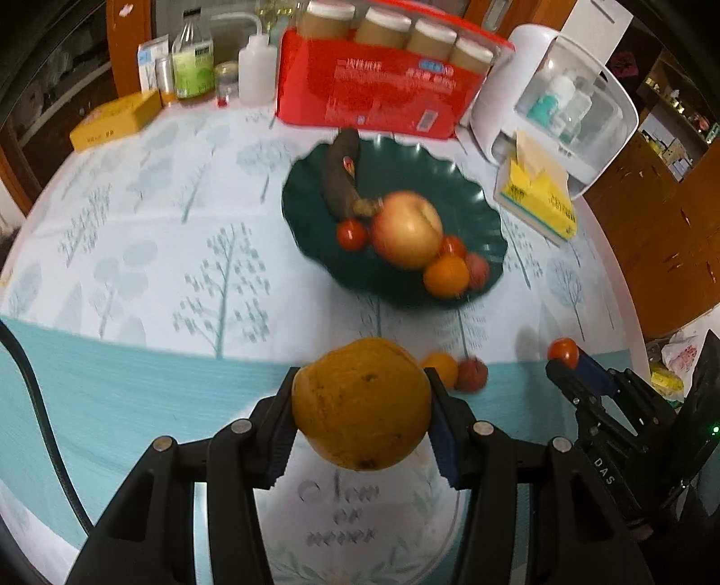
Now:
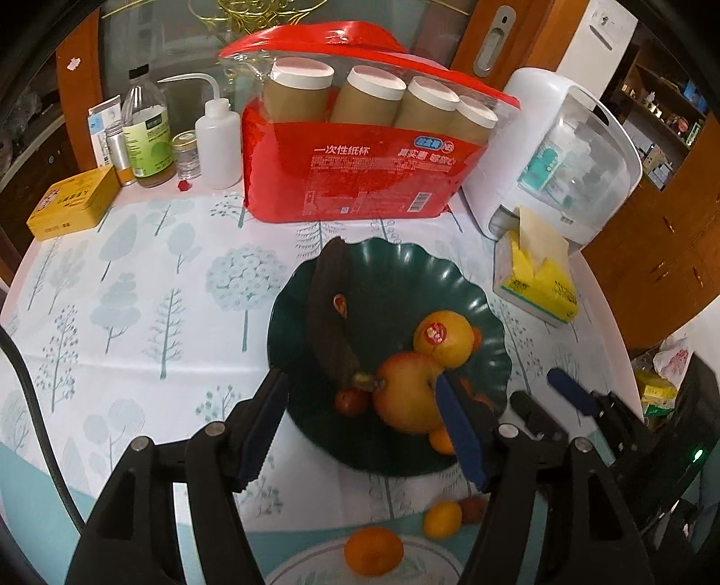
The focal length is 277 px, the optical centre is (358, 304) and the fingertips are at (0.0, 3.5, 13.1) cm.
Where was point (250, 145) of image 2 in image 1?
[285, 66]
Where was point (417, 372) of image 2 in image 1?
[412, 199]
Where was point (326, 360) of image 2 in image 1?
[334, 200]
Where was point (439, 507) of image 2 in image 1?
[433, 359]
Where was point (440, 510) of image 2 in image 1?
[434, 361]
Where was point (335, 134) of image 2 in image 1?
[355, 50]
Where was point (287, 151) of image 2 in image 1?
[315, 61]
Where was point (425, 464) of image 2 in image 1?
[419, 300]
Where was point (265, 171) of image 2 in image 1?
[295, 79]
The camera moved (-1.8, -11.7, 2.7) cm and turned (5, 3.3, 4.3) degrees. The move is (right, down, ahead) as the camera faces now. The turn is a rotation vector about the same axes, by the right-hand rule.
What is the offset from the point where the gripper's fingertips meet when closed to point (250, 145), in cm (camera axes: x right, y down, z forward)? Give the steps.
Match in image 1: (285, 66)
Lens distortion: too large to triangulate
Depth by eye ≈ 21.7 cm
Right of the camera ≈ -10.3 cm
Down from the camera ≈ -15.2 cm
From the fingertips = (right, down, depth) - fingertips = (-10.3, -15.2, 21.7) - (0.0, 3.5, 13.1) = (-10.3, -18.7, 8.6) cm
Between the fingers? no
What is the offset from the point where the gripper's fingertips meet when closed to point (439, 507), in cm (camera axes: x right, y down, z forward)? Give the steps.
Match in image 1: (433, 359)
Lens distortion: too large to triangulate
Depth by eye ≈ 17.8 cm
Right of the camera ≈ 6.8 cm
Down from the camera ≈ 16.9 cm
From the fingertips = (right, down, depth) - fingertips = (6.8, 16.9, 17.8) - (0.0, 3.5, 13.1) = (6.8, 13.4, 4.7) cm
Between the fingers? no
